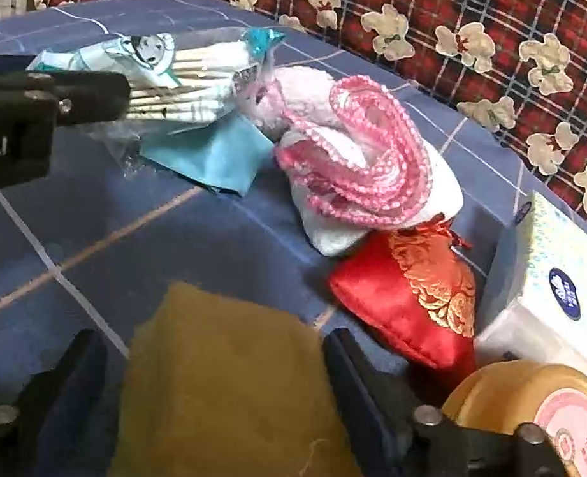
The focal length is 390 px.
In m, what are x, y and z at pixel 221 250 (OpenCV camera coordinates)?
(-0.032, 0.006, 0.172)

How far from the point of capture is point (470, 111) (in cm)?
43.8

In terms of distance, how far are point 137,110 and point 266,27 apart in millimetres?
401

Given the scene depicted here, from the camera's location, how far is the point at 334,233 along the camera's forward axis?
178 mm

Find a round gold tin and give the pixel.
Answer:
[576, 463]

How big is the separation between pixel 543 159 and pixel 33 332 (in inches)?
20.78

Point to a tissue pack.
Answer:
[557,297]

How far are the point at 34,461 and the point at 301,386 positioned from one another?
70 millimetres

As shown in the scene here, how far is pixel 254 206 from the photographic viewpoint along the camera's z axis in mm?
200

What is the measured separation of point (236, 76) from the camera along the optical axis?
0.442 feet

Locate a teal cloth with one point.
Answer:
[207,157]

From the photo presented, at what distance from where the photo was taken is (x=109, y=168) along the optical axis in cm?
18.3

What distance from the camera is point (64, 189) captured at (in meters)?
0.163

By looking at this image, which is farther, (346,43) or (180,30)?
(346,43)

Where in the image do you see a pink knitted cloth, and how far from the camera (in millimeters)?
(360, 157), 137 millimeters

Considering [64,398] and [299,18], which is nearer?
[64,398]

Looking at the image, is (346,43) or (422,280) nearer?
(422,280)

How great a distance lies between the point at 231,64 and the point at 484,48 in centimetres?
38.1

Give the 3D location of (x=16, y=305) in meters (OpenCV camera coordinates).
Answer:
(-0.101, 0.026, 0.117)

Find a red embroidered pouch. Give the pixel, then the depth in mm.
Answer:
[410, 297], 143 mm

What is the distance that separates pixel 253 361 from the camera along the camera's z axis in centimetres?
10.1

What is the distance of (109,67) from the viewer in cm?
11.8
